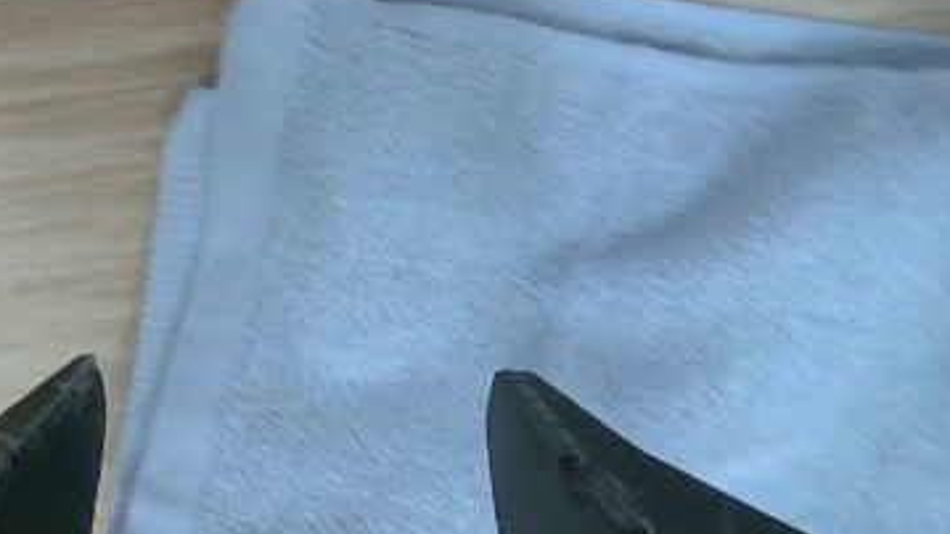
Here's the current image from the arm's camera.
Q: Sideways, where's the light grey rectangular towel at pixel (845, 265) compared to the fingertips?
A: 11.6 cm right
Q: Compute the depth of the light grey rectangular towel in camera coordinates.
A: 22.4 cm
